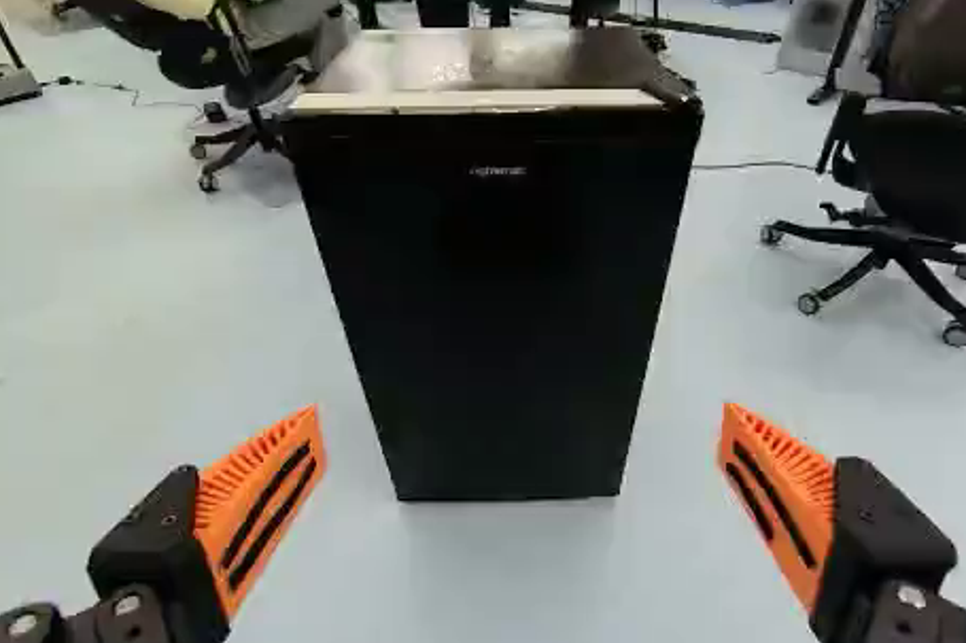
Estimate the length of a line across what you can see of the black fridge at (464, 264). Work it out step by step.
Actual size: about 45.7 cm
Endpoints: (323, 264), (669, 264)
Size in pixels = 669 - 323 = 346 px
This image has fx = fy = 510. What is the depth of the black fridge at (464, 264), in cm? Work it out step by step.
Depth = focal length * actual size / size in pixels = 510 * 45.7 / 346 = 67.4 cm
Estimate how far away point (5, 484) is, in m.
1.077
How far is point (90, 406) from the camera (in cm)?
124.8
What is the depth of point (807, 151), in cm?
238.6
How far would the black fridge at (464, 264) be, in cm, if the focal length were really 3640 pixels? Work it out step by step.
Depth = focal length * actual size / size in pixels = 3640 * 45.7 / 346 = 480.8 cm
